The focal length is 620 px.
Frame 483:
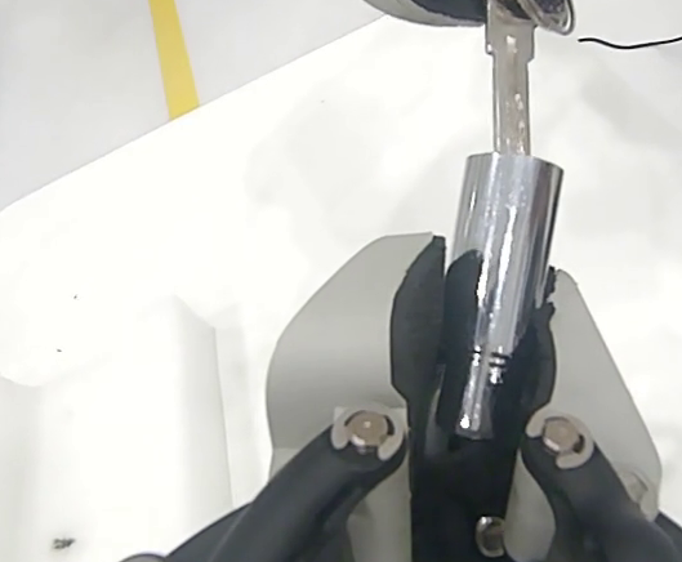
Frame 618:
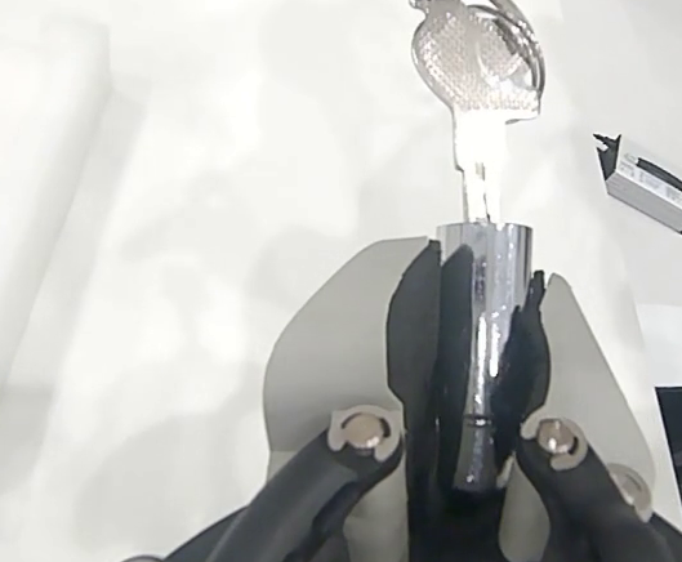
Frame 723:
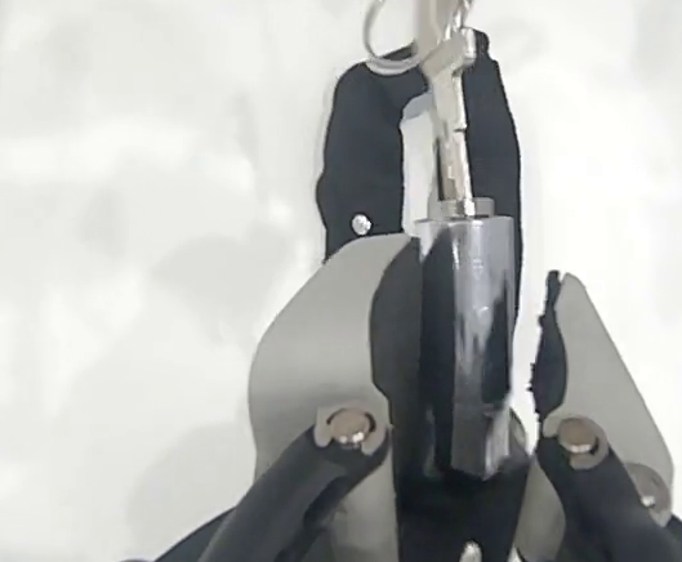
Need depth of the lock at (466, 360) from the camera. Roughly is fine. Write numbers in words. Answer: One hundred six millimetres
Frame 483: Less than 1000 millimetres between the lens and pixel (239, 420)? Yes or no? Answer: Yes
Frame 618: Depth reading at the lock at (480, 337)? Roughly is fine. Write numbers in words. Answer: One hundred six millimetres
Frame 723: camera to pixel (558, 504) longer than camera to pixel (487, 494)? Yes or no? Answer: No
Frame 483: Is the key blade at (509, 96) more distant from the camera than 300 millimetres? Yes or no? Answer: No
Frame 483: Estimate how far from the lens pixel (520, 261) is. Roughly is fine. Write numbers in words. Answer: One hundred six millimetres
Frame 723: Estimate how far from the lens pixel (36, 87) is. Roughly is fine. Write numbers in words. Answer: Two hundred thirty-five millimetres
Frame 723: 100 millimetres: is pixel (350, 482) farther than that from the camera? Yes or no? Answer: No
